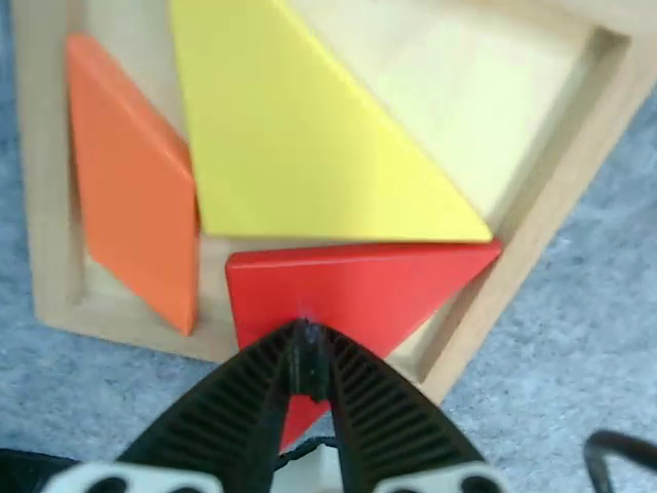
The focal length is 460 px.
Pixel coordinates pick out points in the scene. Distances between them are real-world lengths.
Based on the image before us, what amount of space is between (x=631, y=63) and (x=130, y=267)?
0.134 m

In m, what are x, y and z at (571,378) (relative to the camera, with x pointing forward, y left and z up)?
(0.159, -0.084, -0.047)

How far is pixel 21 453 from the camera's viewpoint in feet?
0.615

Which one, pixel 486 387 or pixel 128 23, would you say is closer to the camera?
pixel 128 23

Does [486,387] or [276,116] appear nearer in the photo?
[276,116]

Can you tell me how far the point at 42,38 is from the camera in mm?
101

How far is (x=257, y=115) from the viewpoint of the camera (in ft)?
0.347

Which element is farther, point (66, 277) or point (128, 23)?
point (66, 277)

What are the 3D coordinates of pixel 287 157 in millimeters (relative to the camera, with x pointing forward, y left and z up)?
(111, 9, 20)

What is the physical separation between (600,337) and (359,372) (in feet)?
0.299

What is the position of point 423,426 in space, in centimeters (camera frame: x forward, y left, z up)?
(8.9, -1.9, -3.5)

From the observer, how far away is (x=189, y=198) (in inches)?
4.64

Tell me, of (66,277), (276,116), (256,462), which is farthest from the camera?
(66,277)

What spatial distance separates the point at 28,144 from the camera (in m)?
0.114

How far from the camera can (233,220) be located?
0.121 m

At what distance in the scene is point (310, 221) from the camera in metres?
0.121

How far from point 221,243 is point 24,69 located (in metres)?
0.061

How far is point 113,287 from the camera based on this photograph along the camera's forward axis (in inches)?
5.53

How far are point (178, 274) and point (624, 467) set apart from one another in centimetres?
19.4

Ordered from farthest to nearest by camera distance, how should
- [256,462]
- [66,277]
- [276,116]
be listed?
[66,277], [276,116], [256,462]

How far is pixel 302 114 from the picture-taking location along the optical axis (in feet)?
0.345

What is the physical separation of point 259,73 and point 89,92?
0.038 m

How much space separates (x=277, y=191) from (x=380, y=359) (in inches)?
1.87
